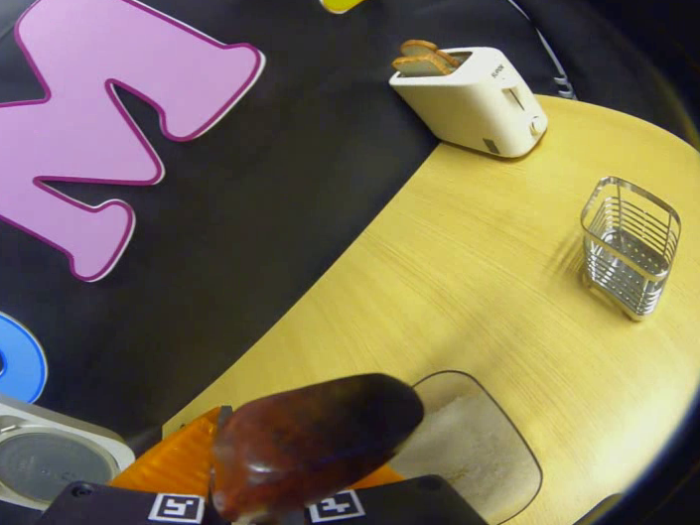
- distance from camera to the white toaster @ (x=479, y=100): 34 cm
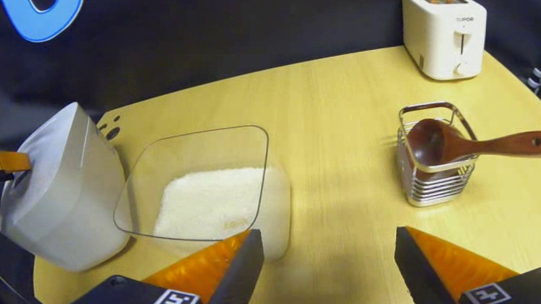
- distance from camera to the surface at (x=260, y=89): 58 cm
